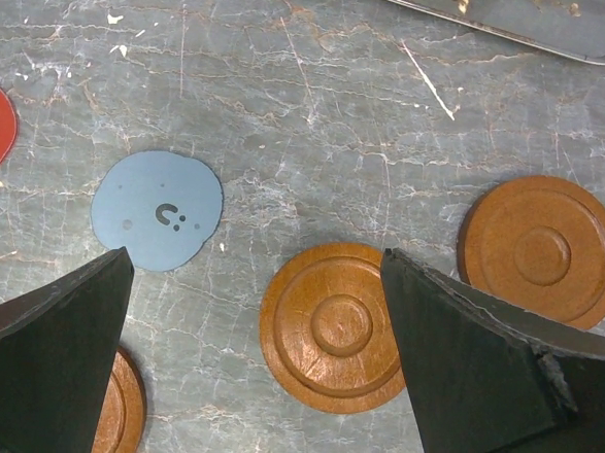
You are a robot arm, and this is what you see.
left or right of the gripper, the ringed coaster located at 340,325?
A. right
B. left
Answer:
A.
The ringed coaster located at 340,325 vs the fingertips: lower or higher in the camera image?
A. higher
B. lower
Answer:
B.
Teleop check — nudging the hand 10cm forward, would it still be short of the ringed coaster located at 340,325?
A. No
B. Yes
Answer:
A.
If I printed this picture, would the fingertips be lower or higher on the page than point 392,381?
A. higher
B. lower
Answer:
A.
